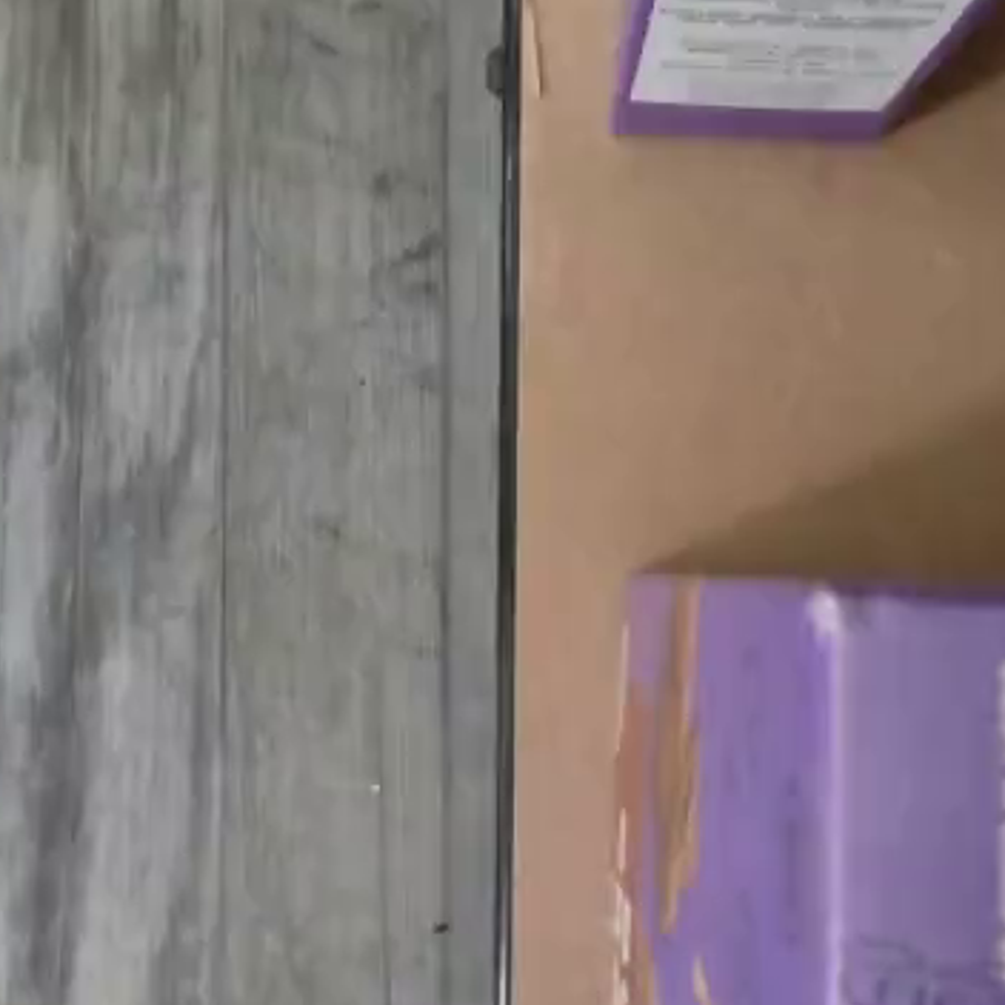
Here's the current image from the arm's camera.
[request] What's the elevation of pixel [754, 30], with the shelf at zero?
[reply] 0.063 m
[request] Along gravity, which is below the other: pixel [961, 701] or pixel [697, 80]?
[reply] pixel [697, 80]
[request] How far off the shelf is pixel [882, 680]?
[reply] 0.197 m
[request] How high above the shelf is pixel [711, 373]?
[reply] 0.000 m
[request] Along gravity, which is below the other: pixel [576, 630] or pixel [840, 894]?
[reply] pixel [576, 630]
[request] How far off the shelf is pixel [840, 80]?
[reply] 0.039 m
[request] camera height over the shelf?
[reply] 0.301 m
